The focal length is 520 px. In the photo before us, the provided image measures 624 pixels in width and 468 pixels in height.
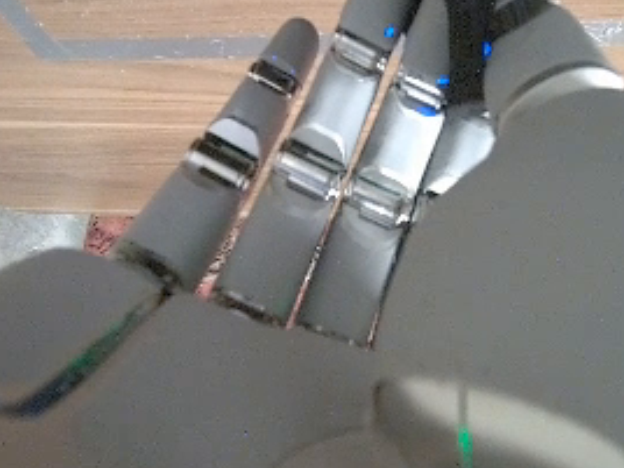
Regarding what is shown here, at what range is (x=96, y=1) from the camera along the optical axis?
0.966 ft

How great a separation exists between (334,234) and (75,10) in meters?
0.26

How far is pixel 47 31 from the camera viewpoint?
32.3cm

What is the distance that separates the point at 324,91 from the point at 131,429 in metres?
0.08

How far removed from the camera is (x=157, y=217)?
0.10m

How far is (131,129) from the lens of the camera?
0.42 m

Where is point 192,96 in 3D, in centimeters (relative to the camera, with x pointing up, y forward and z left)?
(8.8, 36.5, 8.1)

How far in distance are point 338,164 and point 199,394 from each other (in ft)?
0.20

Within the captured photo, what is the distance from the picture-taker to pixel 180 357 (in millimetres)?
68

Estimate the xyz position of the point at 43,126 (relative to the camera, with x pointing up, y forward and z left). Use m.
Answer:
(0.078, 0.428, 0.207)

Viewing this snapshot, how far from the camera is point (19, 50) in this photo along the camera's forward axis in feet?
1.13

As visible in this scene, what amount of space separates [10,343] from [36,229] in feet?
2.07

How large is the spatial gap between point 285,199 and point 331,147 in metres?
0.01

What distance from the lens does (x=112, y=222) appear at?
0.61 m

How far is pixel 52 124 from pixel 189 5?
0.19m

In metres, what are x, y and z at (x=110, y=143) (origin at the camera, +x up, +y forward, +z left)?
(0.069, 0.440, 0.161)

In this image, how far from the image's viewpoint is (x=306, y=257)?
0.352 feet

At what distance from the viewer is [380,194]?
111 mm
